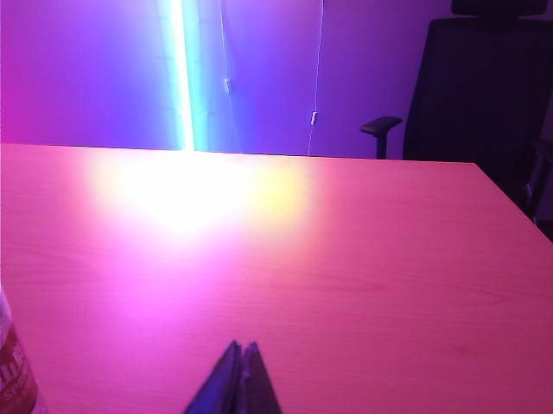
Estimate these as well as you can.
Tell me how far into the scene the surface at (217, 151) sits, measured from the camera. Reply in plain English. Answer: Looking through the camera, the surface at (217, 151) is about 202 cm away.
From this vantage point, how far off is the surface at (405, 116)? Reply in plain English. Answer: The camera sees the surface at (405, 116) at a depth of 183 cm.
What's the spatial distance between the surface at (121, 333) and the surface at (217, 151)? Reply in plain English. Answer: In the real scene, the surface at (121, 333) and the surface at (217, 151) are separated by 174 cm, point to point.
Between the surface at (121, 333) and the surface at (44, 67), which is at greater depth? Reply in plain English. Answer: Of the surface at (121, 333) and the surface at (44, 67), the camera is farther from the surface at (44, 67).
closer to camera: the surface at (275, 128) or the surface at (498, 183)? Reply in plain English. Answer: Between the surface at (275, 128) and the surface at (498, 183), the one that comes first in depth is the surface at (498, 183).
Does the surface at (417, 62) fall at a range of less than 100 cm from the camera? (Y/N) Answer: N
